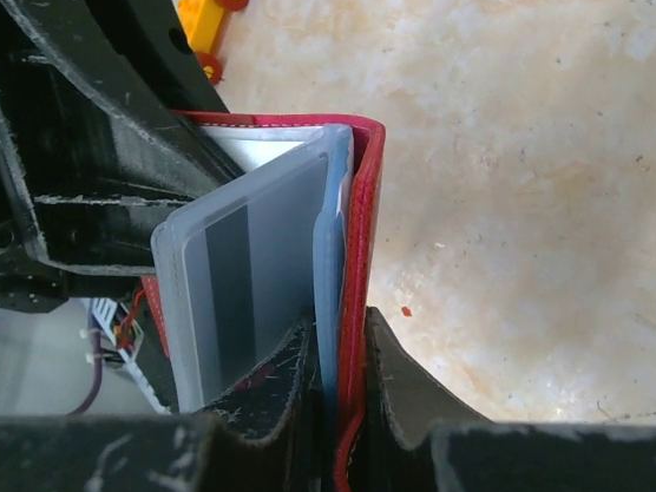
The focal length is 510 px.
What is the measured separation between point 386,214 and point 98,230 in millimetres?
179

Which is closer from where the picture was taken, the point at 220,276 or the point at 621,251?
the point at 220,276

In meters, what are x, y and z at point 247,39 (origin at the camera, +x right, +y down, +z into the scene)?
(-0.063, -0.162, 0.403)

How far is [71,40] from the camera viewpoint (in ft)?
0.43

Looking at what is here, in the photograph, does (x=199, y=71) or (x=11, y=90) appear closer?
(x=11, y=90)

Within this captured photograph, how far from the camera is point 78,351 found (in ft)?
1.72

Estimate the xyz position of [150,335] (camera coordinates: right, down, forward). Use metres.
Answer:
(-0.151, 0.076, 0.444)

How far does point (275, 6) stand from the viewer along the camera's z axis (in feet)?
1.26

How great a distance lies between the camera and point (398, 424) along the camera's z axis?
0.222ft

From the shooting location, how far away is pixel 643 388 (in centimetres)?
21.3

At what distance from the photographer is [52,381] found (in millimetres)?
557

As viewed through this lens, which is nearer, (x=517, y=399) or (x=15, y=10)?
(x=15, y=10)

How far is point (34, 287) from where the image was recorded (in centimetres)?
36.9

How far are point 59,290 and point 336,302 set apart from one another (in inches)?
13.88

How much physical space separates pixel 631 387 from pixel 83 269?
22.3 centimetres

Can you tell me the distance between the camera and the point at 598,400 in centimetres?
22.4

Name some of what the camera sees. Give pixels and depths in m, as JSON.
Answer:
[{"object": "striped credit card", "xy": [236, 279], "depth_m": 0.113}]

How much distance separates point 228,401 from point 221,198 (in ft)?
0.14
